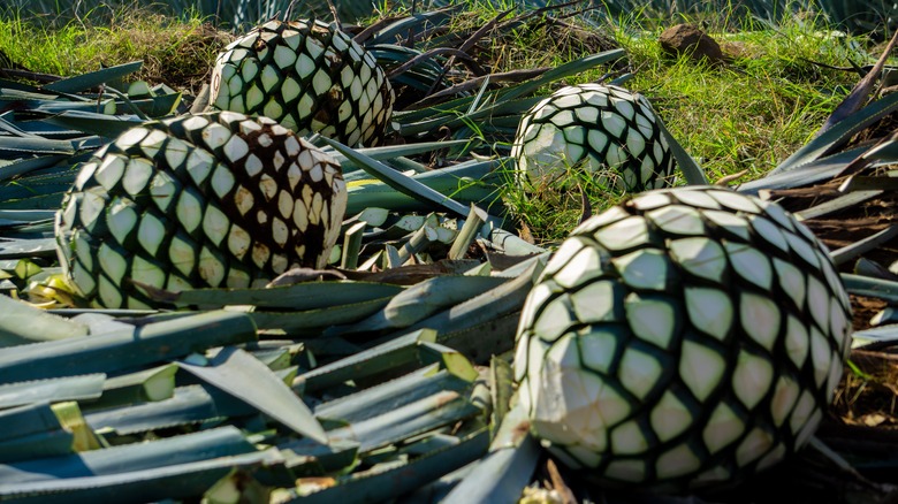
Operator: What's the depth of the harvested agave heart at (683, 341) in this frame? Report lengths in feet. Digits only.
Robot: 7.8
Operator: What is the distance between the camera and the cut agave leaf at (290, 295)? Report lengths in feet. Digits only.
Robot: 9.4
Operator: For the log: distance between the harvested agave heart at (683, 341) and the cut agave leaf at (290, 295)? Report lengths in feet. Digits only.
Robot: 2.8
Operator: In terms of distance to the camera, which is greater: the point at (287, 247) or the point at (870, 398)?
Robot: point at (287, 247)
Operator: Can you tell how far the point at (345, 298) is from the camera? Report lengths in feet. Digits only.
Robot: 9.6
Operator: Quick check: how far is the point at (345, 298) from the point at (287, 247)? Report lengths in feet. Digits only.
Robot: 1.1
Operator: Distance of the point at (160, 191) from the lens? Report lengths in feet. Digits only.
Robot: 10.0
Operator: distance the point at (160, 191) and the point at (870, 398)
Report lengths in feet. Digits only.
Robot: 4.8
